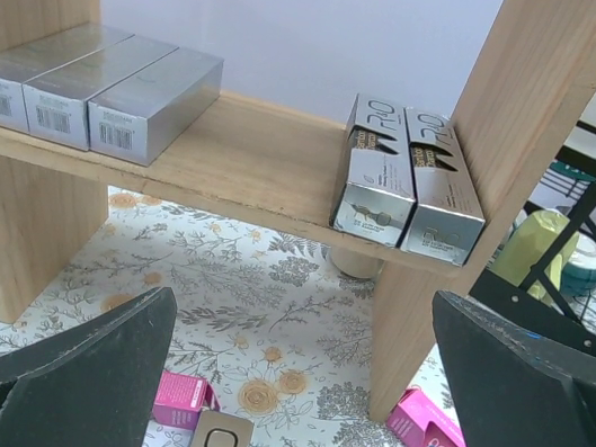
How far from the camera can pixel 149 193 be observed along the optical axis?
1.053ft

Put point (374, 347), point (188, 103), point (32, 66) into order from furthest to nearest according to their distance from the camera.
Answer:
1. point (374, 347)
2. point (188, 103)
3. point (32, 66)

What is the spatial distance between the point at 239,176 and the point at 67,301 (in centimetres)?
27.1

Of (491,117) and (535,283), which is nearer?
(491,117)

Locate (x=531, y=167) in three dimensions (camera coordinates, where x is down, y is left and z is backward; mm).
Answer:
(-34, -141, -266)

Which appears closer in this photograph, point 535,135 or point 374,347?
point 535,135

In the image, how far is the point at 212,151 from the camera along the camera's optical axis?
36.5 centimetres

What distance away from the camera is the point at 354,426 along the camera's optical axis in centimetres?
42.6

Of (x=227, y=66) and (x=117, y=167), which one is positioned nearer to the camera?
(x=117, y=167)

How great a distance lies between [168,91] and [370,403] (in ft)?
1.155

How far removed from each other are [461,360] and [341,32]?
1.964ft

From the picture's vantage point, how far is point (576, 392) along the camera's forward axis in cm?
6.8

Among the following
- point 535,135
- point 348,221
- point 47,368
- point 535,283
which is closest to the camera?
point 47,368

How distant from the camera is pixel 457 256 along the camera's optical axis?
0.990ft

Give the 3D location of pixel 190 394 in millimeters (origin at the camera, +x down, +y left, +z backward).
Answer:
(149, 93, -378)

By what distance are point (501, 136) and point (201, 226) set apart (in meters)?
0.427

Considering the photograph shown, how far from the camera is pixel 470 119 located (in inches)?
15.32

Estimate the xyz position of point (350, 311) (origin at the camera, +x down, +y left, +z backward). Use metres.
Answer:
(0.112, -0.067, -0.556)

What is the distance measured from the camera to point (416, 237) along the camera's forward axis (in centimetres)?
29.9

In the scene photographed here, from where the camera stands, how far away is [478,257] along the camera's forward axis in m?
0.306

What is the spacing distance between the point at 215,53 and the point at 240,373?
43.4cm

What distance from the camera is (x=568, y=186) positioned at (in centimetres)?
51.2

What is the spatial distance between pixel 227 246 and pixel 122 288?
15.2 cm
